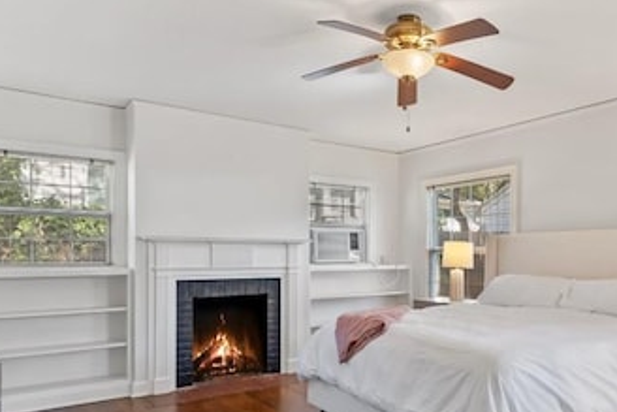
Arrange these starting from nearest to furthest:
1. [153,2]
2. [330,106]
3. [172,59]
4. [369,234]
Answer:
1. [153,2]
2. [172,59]
3. [330,106]
4. [369,234]

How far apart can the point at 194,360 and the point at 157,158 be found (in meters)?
1.87

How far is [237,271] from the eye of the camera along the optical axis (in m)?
5.27

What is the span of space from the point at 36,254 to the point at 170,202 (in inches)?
43.8

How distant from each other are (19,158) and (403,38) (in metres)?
3.57

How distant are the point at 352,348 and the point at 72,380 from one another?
108 inches

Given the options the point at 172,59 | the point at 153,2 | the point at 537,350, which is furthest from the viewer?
the point at 172,59

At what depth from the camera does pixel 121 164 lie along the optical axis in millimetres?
5287

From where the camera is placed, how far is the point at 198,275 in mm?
5096

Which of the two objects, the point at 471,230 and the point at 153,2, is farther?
the point at 471,230

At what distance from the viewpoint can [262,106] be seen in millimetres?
5010

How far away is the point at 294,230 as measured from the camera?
5655 mm

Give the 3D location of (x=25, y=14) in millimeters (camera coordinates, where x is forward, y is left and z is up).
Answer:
(3451, 1467, 1006)

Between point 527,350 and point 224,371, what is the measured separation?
12.2ft

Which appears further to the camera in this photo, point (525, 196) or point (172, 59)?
point (525, 196)

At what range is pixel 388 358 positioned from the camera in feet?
9.55

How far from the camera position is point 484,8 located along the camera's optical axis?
2.81m

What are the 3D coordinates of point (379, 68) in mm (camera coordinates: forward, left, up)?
(3856, -526, 950)

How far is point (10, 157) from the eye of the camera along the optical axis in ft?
16.4

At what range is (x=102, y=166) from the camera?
5291 mm

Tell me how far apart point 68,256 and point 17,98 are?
1.31 meters

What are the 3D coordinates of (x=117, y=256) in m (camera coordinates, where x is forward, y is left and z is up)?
(5.17, 1.62, -0.49)
